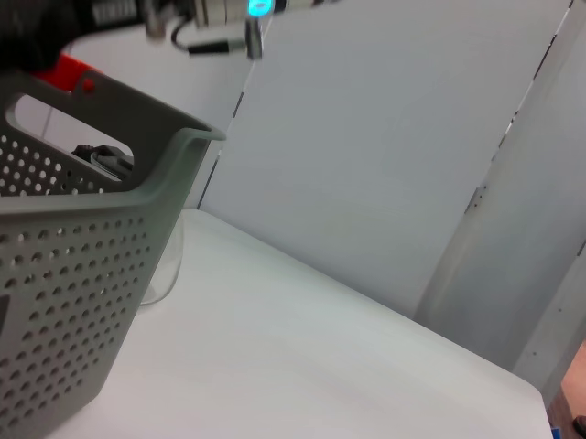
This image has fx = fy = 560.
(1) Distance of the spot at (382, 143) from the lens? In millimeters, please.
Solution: Somewhere near 849mm.
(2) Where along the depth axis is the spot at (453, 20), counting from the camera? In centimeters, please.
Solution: That's 79.7cm.
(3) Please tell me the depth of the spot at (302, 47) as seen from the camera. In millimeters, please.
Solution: That's 849mm.
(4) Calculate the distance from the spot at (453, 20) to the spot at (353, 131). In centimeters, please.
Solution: 20.6cm or so.
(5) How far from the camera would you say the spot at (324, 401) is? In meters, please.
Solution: Approximately 0.489m.
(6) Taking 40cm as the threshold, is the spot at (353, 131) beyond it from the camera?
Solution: yes
